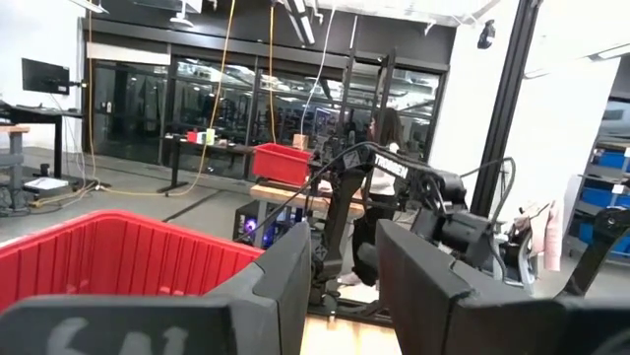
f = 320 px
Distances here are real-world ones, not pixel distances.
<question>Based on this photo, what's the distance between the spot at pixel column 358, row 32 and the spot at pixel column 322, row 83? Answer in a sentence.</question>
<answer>The Euclidean distance from the spot at pixel column 358, row 32 to the spot at pixel column 322, row 83 measures 3 feet.</answer>
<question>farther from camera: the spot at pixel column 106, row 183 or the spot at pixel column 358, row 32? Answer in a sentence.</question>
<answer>In terms of distance to the camera, between the spot at pixel column 106, row 183 and the spot at pixel column 358, row 32 the larger belongs to the spot at pixel column 358, row 32.</answer>
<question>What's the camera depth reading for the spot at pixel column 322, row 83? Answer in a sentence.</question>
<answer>The z-distance from the camera to the spot at pixel column 322, row 83 is 16 feet.</answer>
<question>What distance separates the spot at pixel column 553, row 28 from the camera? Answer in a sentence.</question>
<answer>The camera sees the spot at pixel column 553, row 28 at a depth of 12 feet.</answer>
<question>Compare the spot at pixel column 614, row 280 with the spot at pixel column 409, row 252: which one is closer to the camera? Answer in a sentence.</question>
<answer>Of the spot at pixel column 614, row 280 and the spot at pixel column 409, row 252, nearest the camera position is the spot at pixel column 409, row 252.</answer>
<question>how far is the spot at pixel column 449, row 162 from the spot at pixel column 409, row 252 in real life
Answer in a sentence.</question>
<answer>The 3D distance between the spot at pixel column 409, row 252 and the spot at pixel column 449, row 162 comes to 17 feet.</answer>
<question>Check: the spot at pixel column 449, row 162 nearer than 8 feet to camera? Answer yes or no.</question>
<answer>No</answer>
